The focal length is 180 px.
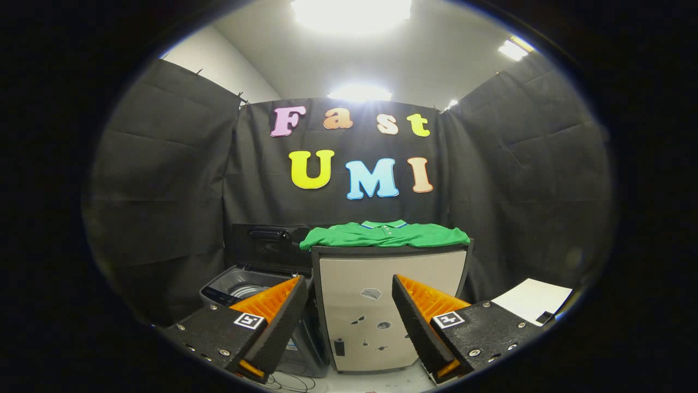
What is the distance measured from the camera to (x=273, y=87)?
2207 mm

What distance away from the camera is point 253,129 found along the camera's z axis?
1152 millimetres

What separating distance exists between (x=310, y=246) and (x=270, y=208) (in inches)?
35.43

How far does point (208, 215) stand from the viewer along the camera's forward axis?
842mm

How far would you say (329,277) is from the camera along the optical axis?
0.367m

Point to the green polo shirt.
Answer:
(384, 234)

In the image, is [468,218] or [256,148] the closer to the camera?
[468,218]

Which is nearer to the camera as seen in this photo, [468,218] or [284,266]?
[284,266]

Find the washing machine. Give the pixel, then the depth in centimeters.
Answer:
[248, 286], 57.6 centimeters

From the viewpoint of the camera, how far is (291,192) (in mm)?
1185

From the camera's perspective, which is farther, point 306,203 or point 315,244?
point 306,203

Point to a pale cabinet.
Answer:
(386, 284)

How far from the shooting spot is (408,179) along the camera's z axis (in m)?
1.232

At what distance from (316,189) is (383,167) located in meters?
0.513

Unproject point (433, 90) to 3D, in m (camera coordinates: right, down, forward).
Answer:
(1.390, -2.259, 2.283)

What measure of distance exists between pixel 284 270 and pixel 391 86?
3.240 m

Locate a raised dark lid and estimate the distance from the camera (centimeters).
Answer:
[267, 248], 62.8 centimeters

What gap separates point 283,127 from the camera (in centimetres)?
122.2

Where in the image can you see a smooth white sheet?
(531, 300)

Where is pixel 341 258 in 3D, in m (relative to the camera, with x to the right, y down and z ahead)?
(-0.029, 0.138, 0.373)

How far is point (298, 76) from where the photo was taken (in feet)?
6.715

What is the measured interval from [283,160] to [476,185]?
1.350 m
